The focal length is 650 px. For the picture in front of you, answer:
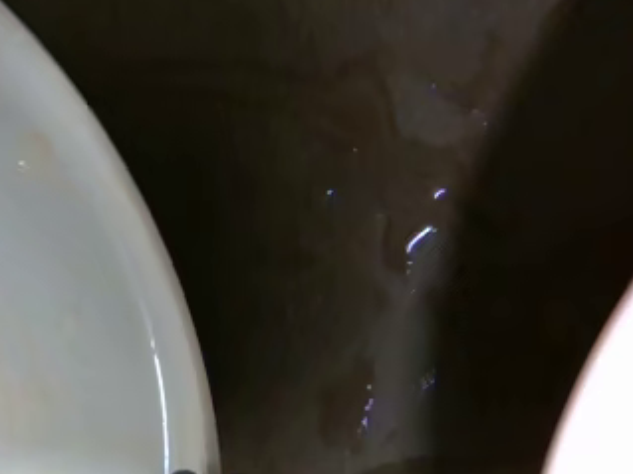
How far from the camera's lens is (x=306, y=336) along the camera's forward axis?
0.104m

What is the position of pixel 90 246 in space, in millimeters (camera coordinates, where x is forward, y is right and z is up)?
(103, -37, -2)

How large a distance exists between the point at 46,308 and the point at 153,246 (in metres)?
0.023

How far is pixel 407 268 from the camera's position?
0.102 m

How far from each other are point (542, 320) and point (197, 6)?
70 mm

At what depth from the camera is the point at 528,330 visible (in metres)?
0.102

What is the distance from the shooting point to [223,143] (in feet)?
0.331

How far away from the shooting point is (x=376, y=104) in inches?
3.88

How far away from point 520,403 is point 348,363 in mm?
26

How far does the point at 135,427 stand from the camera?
0.106 m

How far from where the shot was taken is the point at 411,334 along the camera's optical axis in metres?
0.103

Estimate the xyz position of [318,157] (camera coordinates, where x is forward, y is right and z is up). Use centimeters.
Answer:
(10.0, 0.0, 1.2)

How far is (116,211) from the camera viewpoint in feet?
0.332

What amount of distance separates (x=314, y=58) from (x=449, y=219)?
0.102 feet

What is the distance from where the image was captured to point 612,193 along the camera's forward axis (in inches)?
3.85

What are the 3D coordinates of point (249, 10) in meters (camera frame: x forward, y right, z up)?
(0.098, -0.010, 0.034)
